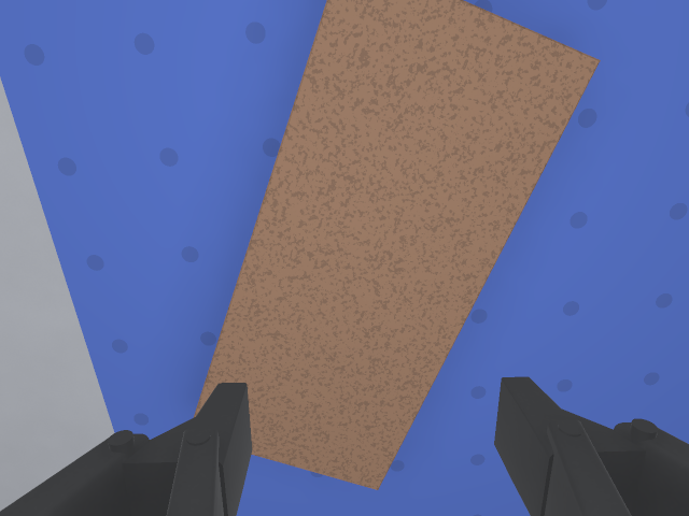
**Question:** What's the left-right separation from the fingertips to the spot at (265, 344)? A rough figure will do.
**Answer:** 5 centimeters left

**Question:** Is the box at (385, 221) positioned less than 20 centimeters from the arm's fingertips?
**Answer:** yes

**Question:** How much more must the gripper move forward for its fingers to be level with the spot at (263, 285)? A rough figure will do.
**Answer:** 12 centimeters

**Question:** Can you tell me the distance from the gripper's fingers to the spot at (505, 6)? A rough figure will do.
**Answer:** 19 centimeters

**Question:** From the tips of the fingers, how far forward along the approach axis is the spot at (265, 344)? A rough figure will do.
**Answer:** 12 centimeters

